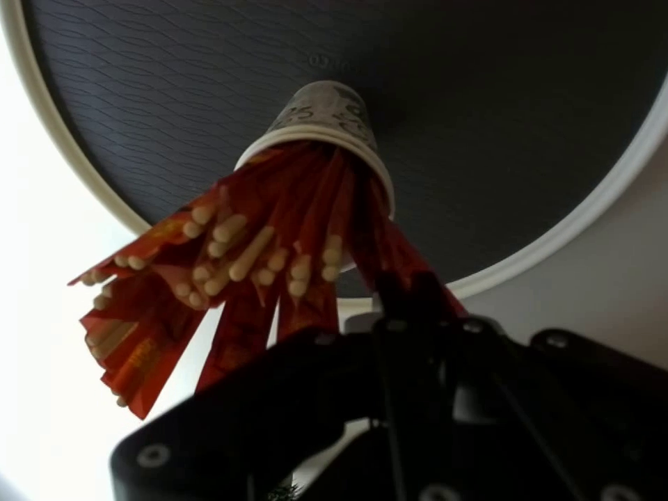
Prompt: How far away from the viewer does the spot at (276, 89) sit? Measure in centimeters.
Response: ~36.3 centimetres

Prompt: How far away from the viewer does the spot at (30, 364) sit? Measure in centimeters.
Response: ~59.3 centimetres

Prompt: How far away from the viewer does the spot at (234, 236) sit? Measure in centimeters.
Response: ~16.0 centimetres

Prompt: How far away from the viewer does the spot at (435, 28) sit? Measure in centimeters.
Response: ~33.0 centimetres

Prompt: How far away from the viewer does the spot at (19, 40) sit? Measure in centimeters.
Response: ~35.7 centimetres

